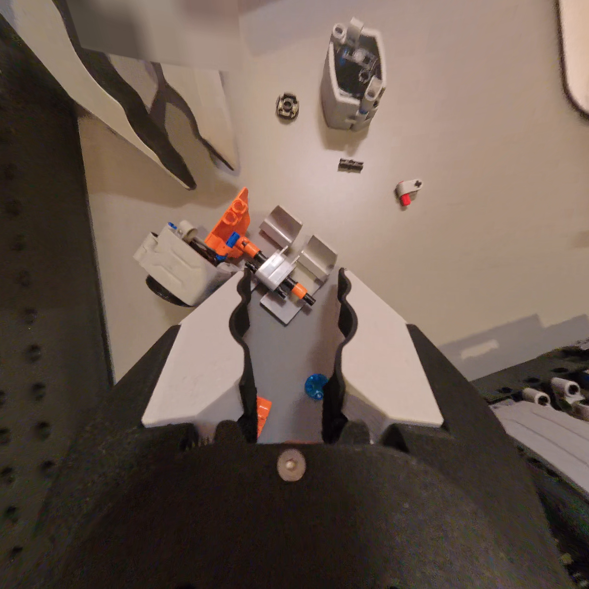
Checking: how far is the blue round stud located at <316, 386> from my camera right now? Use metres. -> 0.159
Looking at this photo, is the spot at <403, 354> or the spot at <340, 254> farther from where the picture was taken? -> spot at <340, 254>
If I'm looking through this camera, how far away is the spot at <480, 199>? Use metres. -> 0.169
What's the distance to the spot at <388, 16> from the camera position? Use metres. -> 0.174
